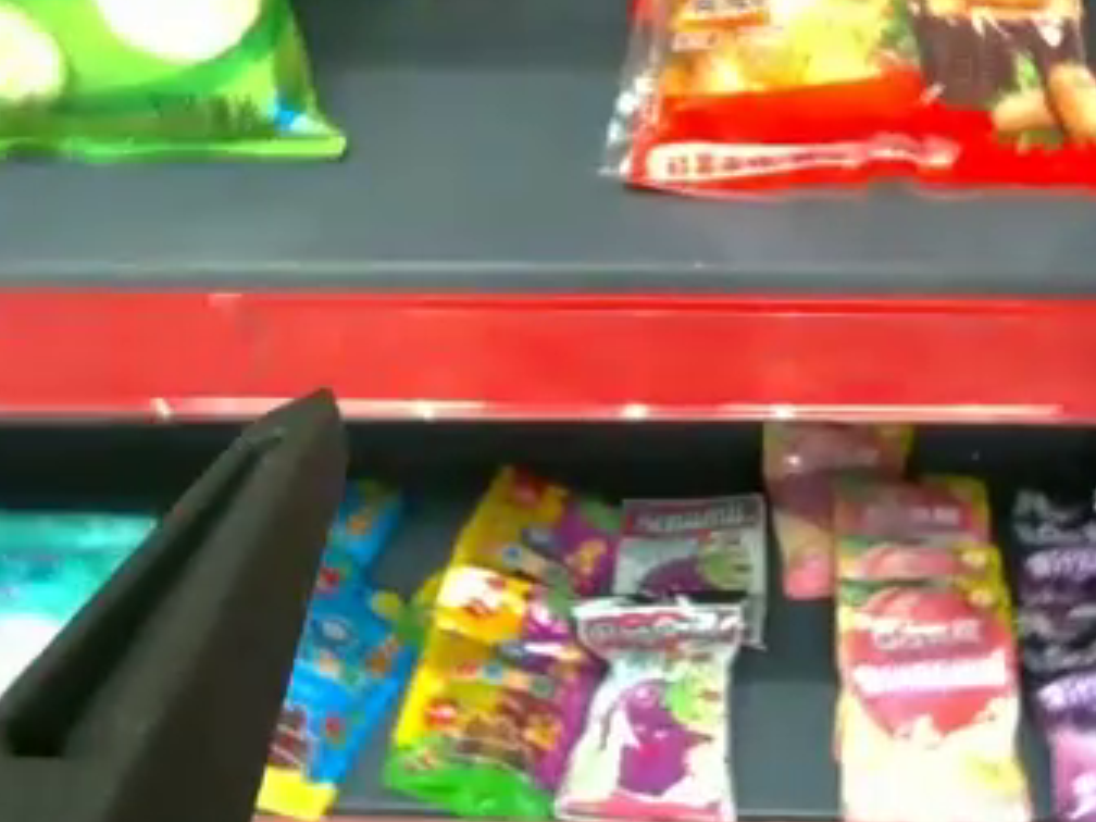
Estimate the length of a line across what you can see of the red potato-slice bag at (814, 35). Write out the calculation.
Actual size ≈ 15.3 cm
Endpoints: (631, 35), (1084, 35)
Size in the image = 1084 - 631 = 453 px
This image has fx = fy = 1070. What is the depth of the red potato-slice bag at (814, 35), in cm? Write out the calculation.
Depth = focal length · actual size / size in the image = 1070 · 15.3 / 453 = 36.1 cm
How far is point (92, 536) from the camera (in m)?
0.75
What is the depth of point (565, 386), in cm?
33.8
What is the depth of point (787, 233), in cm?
34.7
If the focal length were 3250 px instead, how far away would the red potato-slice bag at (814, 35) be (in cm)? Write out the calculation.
Depth = focal length · actual size / size in the image = 3250 · 15.3 / 453 = 109.8 cm
